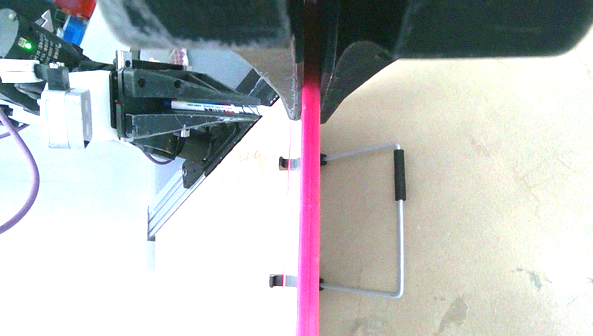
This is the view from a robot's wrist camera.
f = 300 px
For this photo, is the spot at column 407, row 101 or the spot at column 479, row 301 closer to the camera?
The spot at column 479, row 301.

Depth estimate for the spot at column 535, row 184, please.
0.227 meters.

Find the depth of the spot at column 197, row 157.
0.598 meters.

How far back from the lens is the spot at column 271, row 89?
0.517 meters.

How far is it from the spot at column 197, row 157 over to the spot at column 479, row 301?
0.510 meters.

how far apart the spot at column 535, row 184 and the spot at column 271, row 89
0.392 meters.

